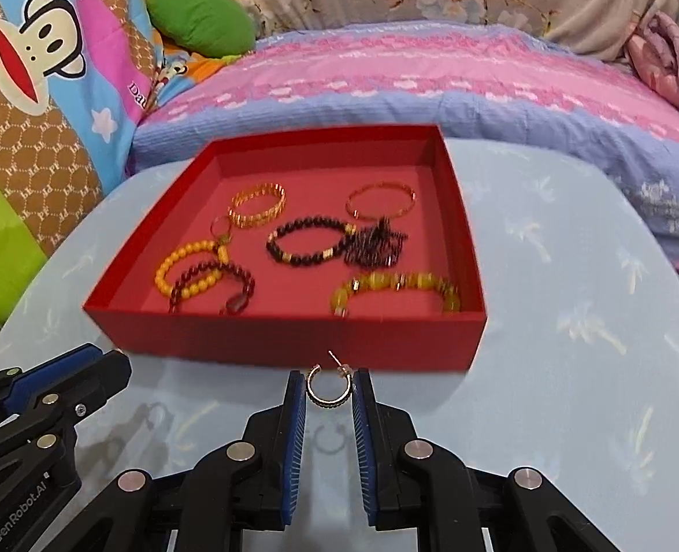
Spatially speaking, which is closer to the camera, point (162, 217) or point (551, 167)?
point (162, 217)

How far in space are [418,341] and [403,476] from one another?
102 millimetres

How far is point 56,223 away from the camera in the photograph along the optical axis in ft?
1.166

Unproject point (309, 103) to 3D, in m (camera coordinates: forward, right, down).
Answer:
(0.453, -0.040, -0.238)

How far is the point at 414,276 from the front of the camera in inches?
9.20

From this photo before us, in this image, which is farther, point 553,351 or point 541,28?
point 541,28

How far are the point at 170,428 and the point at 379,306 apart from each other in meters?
0.152

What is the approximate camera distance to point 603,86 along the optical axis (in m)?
0.554

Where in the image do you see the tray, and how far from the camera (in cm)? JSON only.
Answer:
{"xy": [270, 340], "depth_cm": 18.1}

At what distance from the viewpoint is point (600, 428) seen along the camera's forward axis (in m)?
0.146

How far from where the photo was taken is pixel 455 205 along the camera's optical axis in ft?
0.769

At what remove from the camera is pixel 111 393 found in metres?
0.125

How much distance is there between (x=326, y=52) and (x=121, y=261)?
2.423ft

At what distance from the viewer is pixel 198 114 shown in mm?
494

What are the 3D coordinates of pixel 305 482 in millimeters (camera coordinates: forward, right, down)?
(154, -16, 101)

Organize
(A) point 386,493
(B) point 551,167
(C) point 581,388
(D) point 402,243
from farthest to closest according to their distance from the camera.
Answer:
(B) point 551,167 > (D) point 402,243 > (C) point 581,388 > (A) point 386,493

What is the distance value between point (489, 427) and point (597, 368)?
84 millimetres

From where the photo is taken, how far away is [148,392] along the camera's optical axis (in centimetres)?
19.9
